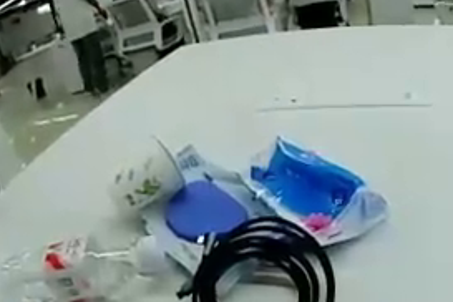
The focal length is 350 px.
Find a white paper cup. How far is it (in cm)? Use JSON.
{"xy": [150, 181], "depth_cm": 38.0}
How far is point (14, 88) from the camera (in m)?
4.66
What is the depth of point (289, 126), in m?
0.52
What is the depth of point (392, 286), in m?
0.26
